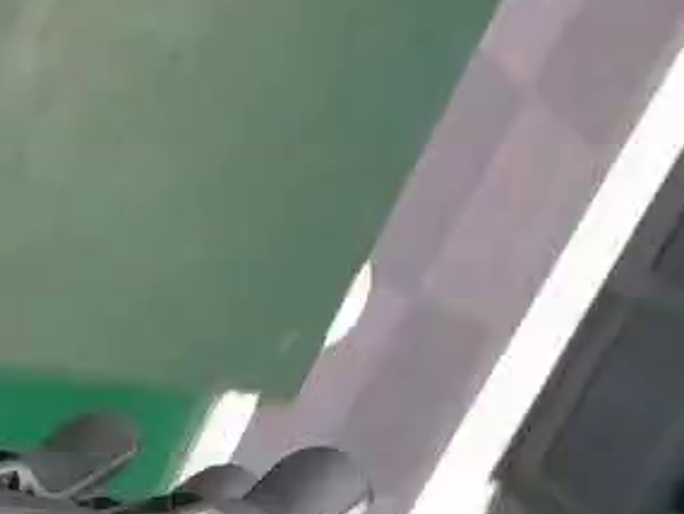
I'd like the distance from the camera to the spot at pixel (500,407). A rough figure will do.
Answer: 259cm
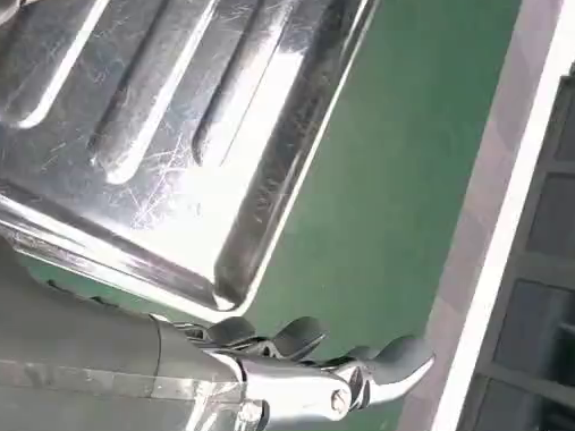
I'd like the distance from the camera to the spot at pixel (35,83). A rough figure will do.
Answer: 19cm
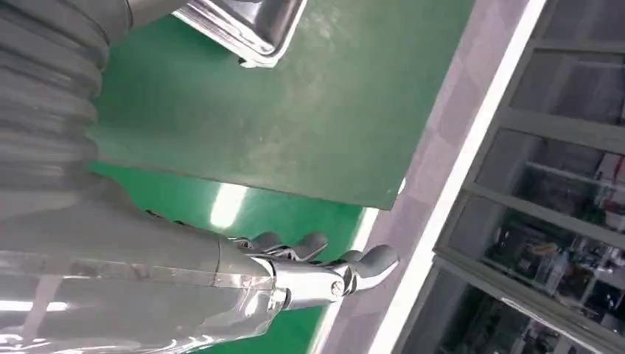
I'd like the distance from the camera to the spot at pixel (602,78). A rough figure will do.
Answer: 212cm
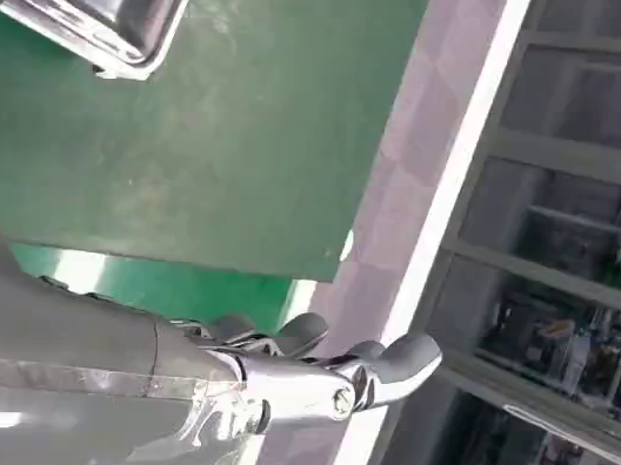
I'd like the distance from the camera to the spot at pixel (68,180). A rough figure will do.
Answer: 35cm
